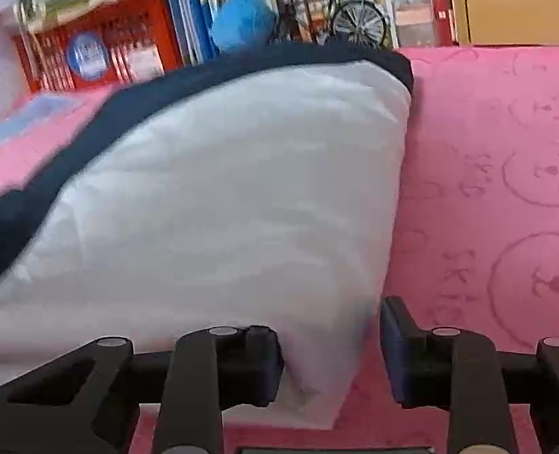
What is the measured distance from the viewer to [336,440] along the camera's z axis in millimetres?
161

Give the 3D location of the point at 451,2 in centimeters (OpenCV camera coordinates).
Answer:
(18.0, -24.0, 48.9)

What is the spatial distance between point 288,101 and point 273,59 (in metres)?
0.08

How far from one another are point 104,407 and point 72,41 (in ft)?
2.58

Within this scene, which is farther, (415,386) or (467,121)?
(467,121)

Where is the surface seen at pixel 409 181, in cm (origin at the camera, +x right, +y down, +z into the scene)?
(7.9, -2.7, 30.3)

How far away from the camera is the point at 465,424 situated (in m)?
0.07

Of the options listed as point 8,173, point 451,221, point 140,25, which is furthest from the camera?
point 140,25

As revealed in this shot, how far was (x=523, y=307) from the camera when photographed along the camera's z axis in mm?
195

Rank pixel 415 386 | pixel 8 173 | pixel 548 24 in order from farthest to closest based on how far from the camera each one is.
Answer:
pixel 8 173, pixel 548 24, pixel 415 386

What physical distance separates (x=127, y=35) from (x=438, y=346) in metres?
0.69

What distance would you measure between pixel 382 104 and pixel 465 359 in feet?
0.81

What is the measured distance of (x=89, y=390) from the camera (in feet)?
0.25

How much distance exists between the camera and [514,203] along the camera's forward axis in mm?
257

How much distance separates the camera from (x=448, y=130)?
351 millimetres

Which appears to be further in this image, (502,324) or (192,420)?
(502,324)

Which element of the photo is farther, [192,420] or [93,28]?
[93,28]

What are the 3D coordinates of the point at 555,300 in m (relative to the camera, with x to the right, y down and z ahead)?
(0.115, 0.033, 0.193)

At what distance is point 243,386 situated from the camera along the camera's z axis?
0.306ft

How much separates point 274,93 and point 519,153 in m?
0.16

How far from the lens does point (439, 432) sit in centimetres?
15.9

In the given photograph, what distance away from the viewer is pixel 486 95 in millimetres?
388

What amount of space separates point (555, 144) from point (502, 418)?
0.942 feet
